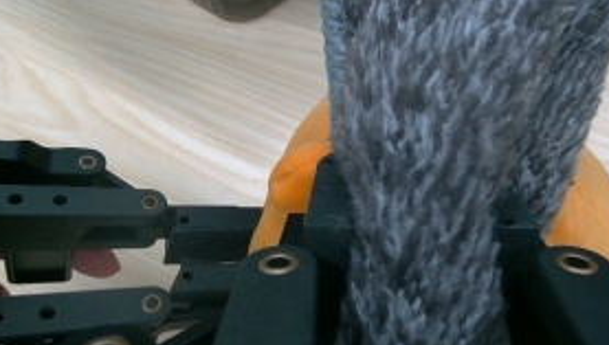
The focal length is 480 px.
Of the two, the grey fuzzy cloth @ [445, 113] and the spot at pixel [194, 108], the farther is the spot at pixel [194, 108].
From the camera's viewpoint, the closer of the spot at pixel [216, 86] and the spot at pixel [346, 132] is the spot at pixel [346, 132].
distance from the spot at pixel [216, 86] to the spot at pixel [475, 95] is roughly 10 inches
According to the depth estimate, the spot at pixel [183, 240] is 6 inches from the camera.
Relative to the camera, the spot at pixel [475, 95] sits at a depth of 3 inches.
